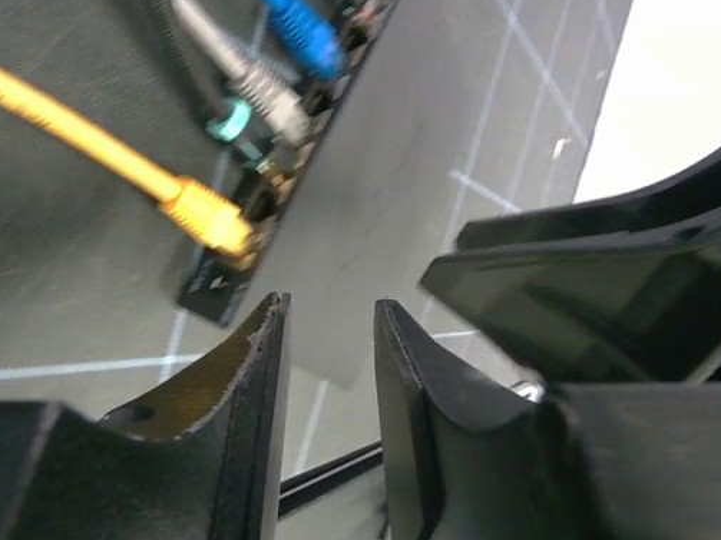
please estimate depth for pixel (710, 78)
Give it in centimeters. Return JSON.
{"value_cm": 64.4}
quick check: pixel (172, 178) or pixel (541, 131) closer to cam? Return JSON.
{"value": "pixel (172, 178)"}
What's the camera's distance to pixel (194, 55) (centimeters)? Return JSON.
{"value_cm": 14.9}
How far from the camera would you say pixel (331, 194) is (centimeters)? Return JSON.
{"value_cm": 20.2}
